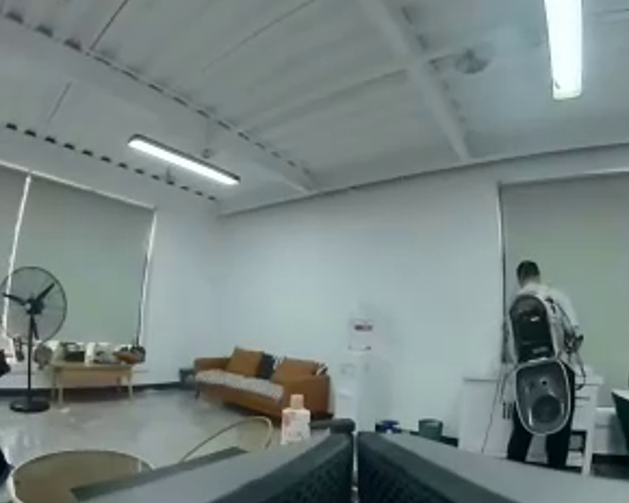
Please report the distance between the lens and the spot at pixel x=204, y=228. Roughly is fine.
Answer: Roughly 197 inches
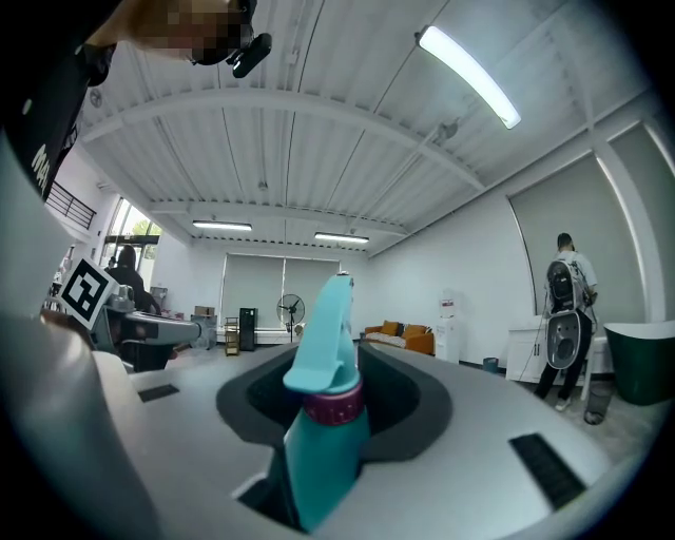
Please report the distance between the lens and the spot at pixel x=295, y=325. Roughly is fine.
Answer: Roughly 163 inches
